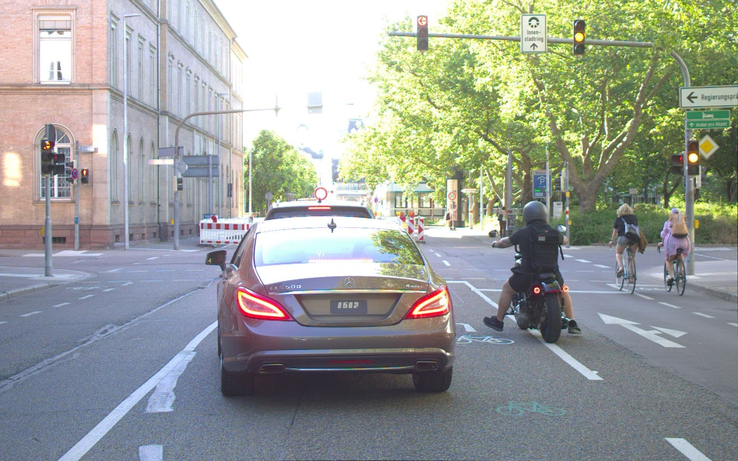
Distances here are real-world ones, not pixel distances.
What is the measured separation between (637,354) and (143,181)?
41.7 m

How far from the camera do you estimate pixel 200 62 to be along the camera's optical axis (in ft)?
226

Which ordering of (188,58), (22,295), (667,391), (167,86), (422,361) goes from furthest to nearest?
1. (188,58)
2. (167,86)
3. (22,295)
4. (667,391)
5. (422,361)

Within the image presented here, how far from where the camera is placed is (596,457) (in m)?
8.21

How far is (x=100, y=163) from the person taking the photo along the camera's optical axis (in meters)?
48.4

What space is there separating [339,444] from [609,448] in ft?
5.73

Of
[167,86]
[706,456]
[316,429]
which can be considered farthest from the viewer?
[167,86]

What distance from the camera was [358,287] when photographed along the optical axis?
965 centimetres

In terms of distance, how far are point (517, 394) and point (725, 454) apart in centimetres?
284

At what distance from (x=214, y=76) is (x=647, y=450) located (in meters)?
68.2

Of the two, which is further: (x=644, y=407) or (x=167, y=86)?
(x=167, y=86)

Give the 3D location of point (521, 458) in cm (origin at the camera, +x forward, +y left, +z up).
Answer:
(817, -96, -144)

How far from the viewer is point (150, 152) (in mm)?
55344

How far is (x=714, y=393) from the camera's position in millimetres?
11066

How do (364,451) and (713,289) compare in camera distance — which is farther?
(713,289)

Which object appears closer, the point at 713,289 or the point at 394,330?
the point at 394,330

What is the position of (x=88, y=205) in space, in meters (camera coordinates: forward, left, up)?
(48.31, 10.18, 0.74)

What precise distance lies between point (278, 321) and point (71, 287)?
17990 mm

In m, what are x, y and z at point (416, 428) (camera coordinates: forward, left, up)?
(9.22, -0.35, -1.41)

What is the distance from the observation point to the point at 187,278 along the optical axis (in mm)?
28732

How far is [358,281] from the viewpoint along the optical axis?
31.7 ft

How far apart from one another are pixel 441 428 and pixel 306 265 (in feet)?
5.54

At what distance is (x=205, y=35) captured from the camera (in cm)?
7120
